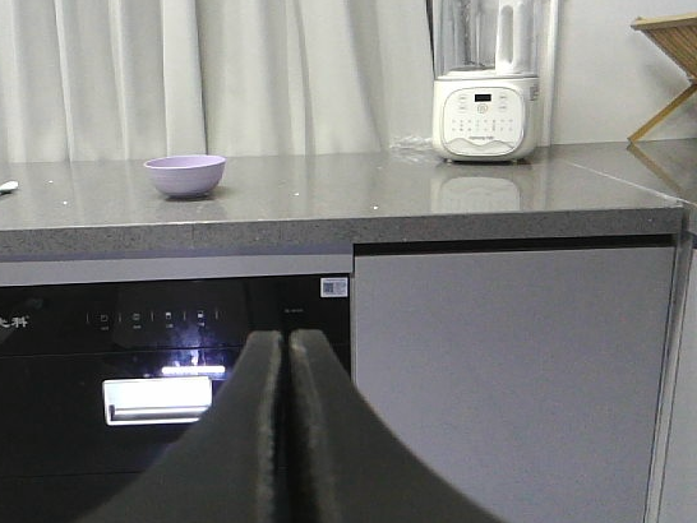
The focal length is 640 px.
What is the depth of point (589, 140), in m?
1.491
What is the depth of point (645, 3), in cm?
141.7
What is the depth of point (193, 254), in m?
0.910
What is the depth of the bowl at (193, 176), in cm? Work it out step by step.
Actual size ≈ 11.1 cm
Endpoints: (151, 176), (221, 176)
Size in the image = 221 - 151 = 70 px
Distance from the camera = focal length * actual size / size in the image = 640 * 11.1 / 70 = 101.5 cm
